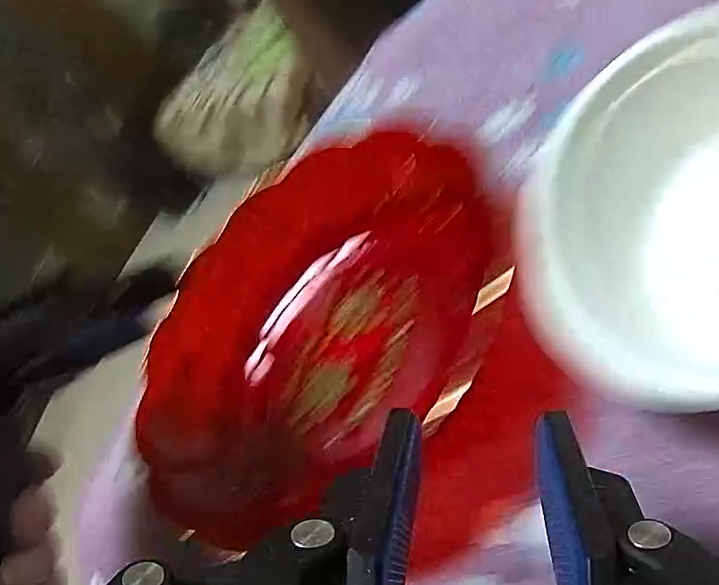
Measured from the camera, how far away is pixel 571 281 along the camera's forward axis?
0.554 feet

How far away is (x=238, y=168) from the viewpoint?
2.416 meters

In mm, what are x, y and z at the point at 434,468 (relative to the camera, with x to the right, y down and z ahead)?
(27, 66, 204)

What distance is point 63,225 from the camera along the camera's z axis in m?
2.837

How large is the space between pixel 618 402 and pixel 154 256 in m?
2.860

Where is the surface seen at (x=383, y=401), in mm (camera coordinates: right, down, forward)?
(10, 46, 236)

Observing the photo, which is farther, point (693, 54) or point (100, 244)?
point (100, 244)

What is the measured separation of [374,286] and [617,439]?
5.57 inches

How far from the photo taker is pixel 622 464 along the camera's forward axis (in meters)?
0.160

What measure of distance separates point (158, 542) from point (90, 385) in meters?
2.486

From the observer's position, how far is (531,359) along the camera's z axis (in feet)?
0.667

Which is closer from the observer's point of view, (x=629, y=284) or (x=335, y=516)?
(x=335, y=516)

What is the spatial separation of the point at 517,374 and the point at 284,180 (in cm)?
16.7

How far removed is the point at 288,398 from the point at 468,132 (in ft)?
0.562

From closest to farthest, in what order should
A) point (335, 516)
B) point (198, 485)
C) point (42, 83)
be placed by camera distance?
point (335, 516) → point (198, 485) → point (42, 83)

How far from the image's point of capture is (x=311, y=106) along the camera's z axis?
5.389 ft

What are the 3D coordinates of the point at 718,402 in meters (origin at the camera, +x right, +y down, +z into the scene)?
(0.084, 0.027, 0.113)

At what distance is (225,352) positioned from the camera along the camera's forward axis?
0.308 meters

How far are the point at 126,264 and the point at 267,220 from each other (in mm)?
3110

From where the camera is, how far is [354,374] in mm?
256

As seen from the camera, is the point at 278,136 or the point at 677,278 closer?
the point at 677,278

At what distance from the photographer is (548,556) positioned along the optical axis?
0.520 feet

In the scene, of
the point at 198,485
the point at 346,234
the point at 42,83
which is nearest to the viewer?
the point at 198,485
